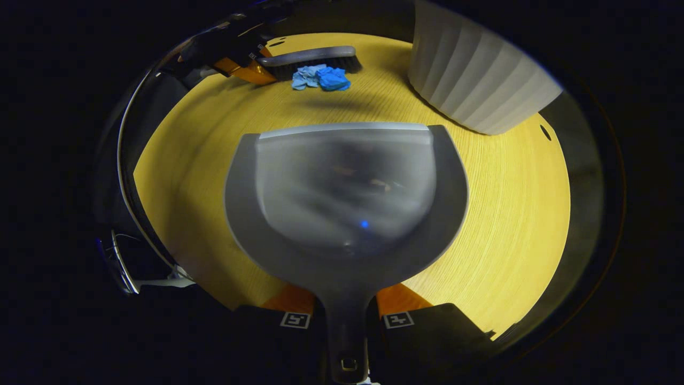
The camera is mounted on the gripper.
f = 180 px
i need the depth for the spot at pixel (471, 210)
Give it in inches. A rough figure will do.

6 inches.

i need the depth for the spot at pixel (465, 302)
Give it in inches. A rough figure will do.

5 inches.

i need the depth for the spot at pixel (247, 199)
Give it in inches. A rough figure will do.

6 inches.

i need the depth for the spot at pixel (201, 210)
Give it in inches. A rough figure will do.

6 inches.

